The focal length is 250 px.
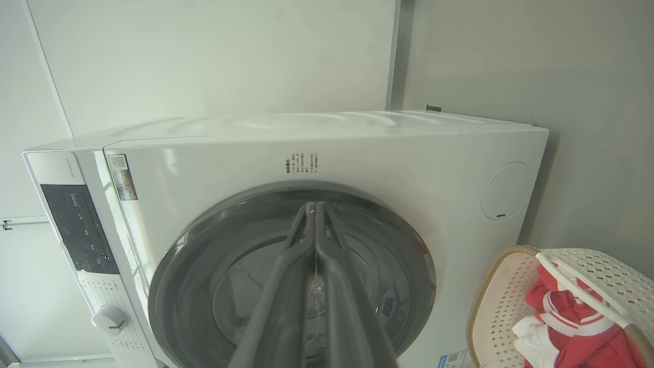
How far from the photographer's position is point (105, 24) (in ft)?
2.488

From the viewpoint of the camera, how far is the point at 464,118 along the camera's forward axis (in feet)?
1.944

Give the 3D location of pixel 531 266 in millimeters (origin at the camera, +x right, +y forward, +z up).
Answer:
(337, 403, -103)

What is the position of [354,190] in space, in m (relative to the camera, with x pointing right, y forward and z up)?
(0.044, 0.398, 0.022)

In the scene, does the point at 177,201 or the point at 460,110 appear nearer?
the point at 177,201

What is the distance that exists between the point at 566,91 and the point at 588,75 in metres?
0.040

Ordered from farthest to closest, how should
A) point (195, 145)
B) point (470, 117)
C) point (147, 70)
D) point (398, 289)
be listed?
point (147, 70), point (470, 117), point (398, 289), point (195, 145)

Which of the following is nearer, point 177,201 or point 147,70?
point 177,201

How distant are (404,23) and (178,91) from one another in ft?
2.819

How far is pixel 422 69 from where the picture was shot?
892 millimetres

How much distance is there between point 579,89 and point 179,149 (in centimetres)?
65.0

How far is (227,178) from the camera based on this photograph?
384 mm

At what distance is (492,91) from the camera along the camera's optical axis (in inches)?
23.22

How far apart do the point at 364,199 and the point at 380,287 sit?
0.194 meters

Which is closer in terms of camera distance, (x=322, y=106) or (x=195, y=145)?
(x=195, y=145)

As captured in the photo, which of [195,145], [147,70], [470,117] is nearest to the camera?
[195,145]

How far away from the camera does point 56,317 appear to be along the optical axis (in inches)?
41.81

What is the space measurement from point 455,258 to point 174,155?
0.525m

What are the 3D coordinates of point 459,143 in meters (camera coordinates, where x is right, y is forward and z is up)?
(0.221, 0.416, 0.101)

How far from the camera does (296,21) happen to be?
2.789 ft

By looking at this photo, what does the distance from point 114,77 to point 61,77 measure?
0.571 ft

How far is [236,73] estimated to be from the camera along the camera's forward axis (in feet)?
2.900

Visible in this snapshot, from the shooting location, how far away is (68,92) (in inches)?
32.14
